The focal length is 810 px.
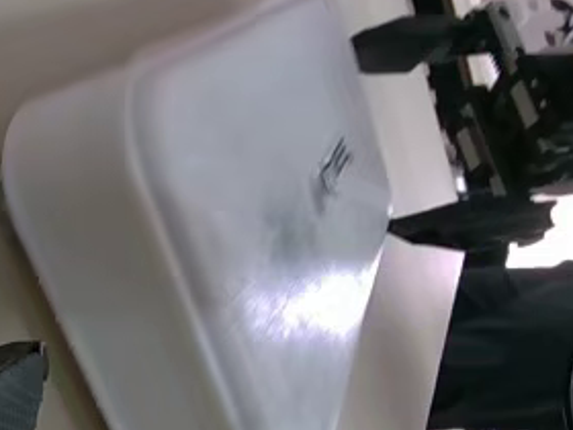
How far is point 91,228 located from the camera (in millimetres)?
123

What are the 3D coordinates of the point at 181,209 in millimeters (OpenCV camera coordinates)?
(-16, -1, 123)

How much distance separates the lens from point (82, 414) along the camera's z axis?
13.6 centimetres

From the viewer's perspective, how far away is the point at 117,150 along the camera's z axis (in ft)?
0.40

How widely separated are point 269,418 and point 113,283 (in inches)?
1.39

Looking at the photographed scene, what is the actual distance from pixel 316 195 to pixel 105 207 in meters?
0.08

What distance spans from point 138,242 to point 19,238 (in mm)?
22

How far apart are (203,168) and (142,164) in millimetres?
15

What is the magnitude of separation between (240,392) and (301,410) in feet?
0.08

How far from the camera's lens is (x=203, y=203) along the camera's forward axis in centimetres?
13.0

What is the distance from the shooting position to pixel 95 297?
0.13 m

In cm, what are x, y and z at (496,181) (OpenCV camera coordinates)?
(8.2, -1.3, 32.3)

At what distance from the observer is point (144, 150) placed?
0.12 meters

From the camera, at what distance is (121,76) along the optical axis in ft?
0.42

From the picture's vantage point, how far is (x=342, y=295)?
0.642 feet

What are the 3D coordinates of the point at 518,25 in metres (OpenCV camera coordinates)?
(0.097, -0.079, 0.355)

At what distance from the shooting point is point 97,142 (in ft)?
0.40
